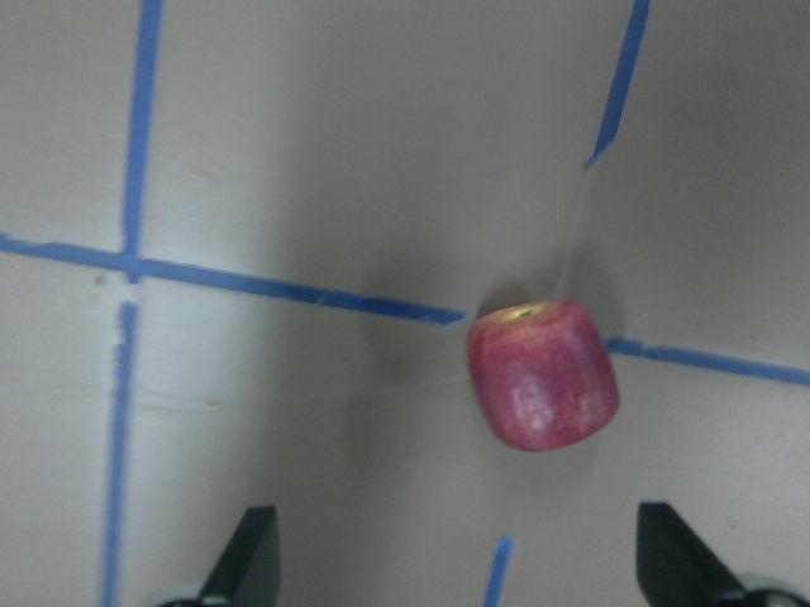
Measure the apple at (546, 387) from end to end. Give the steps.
Physical span ≈ 8.0 cm
Endpoints: (519, 306), (566, 445)
Apparent span = √((566 − 519)² + (445 − 306)²) = 147 px
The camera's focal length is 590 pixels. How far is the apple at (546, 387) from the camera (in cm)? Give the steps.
Distance = focal length × physical span / apparent span = 590 × 8.0 / 147 = 32.1 cm
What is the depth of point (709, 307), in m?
0.363
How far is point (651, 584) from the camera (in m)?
0.126
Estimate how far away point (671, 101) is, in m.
0.325
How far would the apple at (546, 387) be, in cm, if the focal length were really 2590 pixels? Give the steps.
Distance = focal length × physical span / apparent span = 2590 × 8.0 / 147 = 141.0 cm
